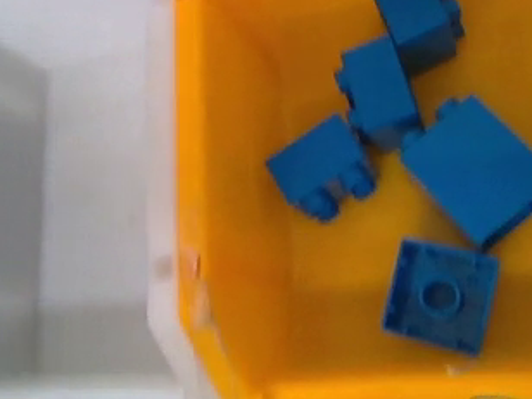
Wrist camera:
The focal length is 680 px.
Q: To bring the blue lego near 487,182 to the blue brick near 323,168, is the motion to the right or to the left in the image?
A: Left
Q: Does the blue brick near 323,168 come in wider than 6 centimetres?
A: Nope
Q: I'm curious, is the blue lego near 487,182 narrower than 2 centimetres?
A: Nope
